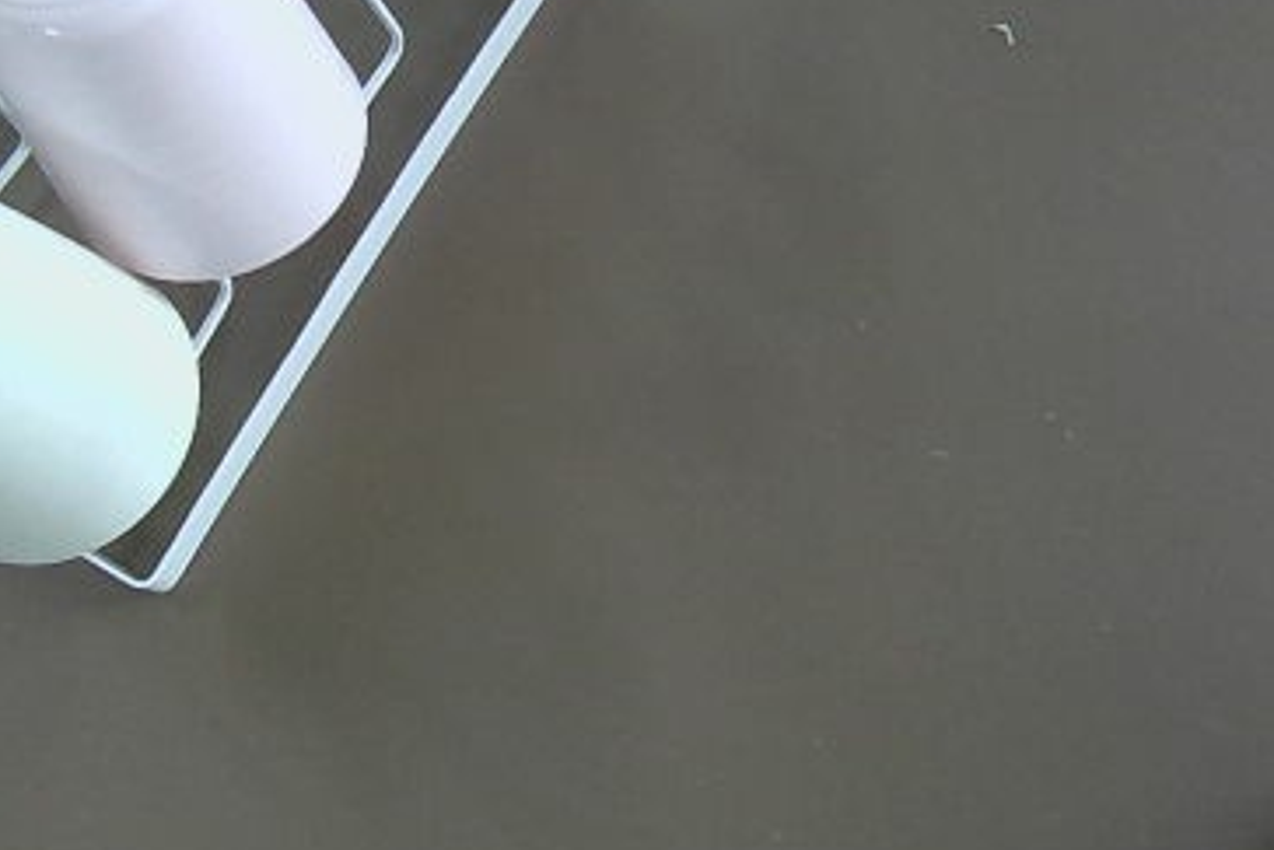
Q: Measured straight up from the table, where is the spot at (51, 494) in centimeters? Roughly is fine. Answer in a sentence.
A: It's 11 centimeters up.
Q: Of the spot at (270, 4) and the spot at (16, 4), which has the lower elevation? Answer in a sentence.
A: It's the spot at (270, 4).
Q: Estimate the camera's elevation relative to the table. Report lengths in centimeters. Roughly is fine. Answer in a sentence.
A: It's 45 centimeters up.
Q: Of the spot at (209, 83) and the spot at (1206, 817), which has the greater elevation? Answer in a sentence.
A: The spot at (209, 83) is higher.
